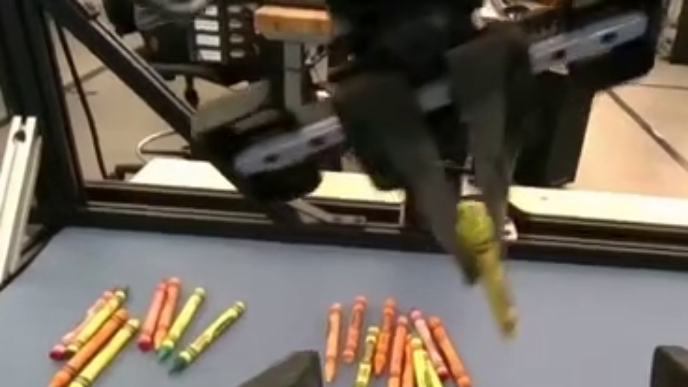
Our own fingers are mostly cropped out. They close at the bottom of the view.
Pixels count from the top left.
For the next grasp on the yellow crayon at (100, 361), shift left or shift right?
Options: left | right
left
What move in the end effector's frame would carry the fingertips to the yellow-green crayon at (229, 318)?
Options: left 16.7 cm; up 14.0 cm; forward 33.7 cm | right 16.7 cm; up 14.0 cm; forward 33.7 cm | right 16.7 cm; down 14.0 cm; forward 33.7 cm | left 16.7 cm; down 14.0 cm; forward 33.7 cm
left 16.7 cm; down 14.0 cm; forward 33.7 cm
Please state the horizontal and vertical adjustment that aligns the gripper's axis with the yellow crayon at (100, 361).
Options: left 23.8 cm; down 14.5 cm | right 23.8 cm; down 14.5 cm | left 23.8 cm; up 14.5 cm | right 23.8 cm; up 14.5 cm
left 23.8 cm; down 14.5 cm
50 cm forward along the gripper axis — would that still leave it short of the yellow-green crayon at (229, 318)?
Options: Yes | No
No
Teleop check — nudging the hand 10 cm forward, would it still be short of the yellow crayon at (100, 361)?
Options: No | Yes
Yes
